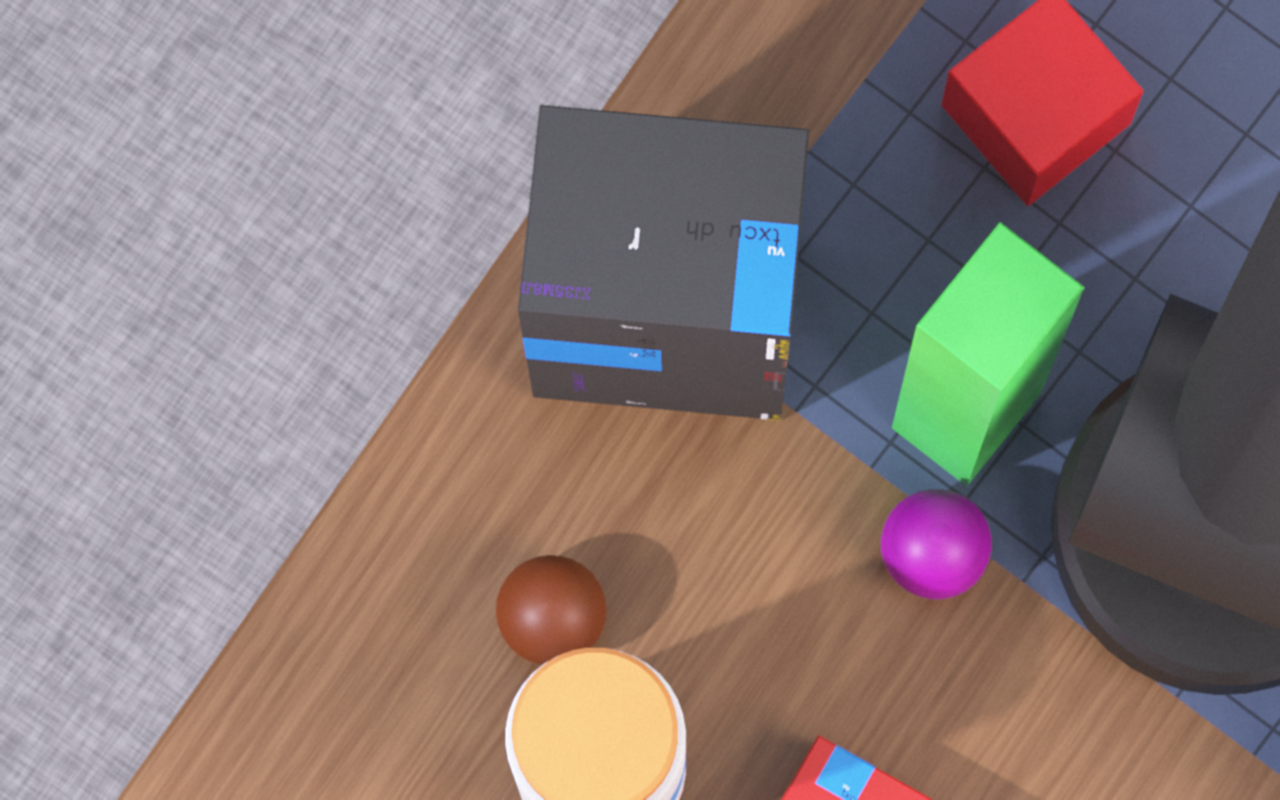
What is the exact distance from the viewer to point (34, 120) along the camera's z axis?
8.282 ft

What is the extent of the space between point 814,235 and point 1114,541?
0.698 feet

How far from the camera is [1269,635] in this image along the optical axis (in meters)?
1.61

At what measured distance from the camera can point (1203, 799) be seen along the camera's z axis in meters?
1.63

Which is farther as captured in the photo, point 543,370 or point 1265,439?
point 543,370

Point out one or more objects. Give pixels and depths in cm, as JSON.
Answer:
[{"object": "jar", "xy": [596, 730], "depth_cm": 151.9}, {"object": "ball", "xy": [936, 544], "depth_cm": 161.2}]

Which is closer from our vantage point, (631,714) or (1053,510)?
(631,714)

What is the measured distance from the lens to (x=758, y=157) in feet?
4.99

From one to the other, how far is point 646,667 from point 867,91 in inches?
10.74

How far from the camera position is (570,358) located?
62.37 inches

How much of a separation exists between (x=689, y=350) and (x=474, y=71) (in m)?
1.00

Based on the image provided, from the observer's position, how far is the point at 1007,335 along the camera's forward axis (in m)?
1.48

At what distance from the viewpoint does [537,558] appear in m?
1.62

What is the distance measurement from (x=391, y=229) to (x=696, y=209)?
100.5cm

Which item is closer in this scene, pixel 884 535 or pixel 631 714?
pixel 631 714

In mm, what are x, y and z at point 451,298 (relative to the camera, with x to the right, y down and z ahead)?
(-104, -56, 2503)

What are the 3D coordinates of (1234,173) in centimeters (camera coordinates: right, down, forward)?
(22.0, -8.4, 167.7)

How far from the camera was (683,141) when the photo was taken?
1.52 m
